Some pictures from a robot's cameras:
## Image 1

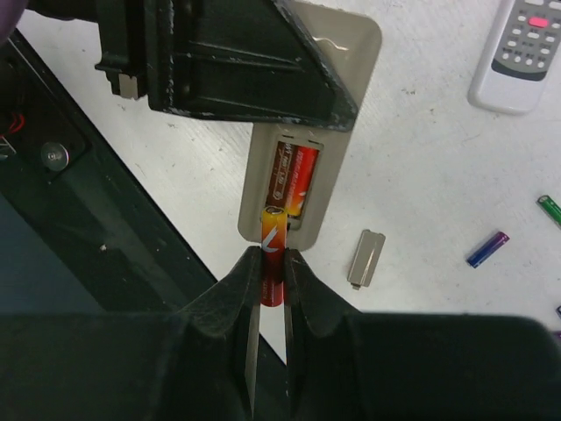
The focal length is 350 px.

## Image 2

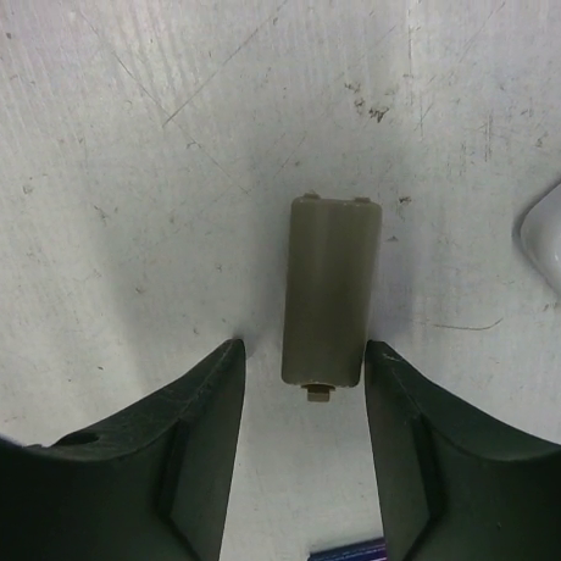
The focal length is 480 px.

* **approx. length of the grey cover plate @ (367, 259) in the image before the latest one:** 5.9 cm.
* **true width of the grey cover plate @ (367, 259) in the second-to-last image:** 2.3 cm.
